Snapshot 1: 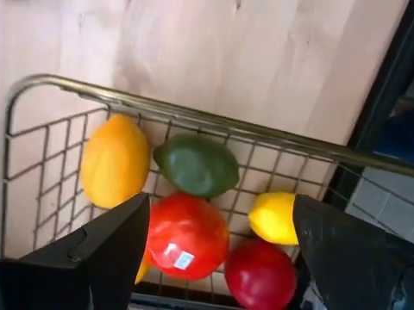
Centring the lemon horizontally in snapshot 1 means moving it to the left.
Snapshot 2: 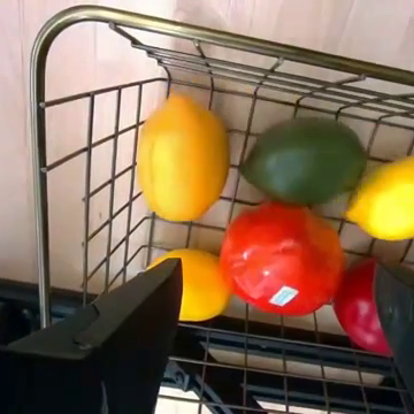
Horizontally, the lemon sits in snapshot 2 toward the right.
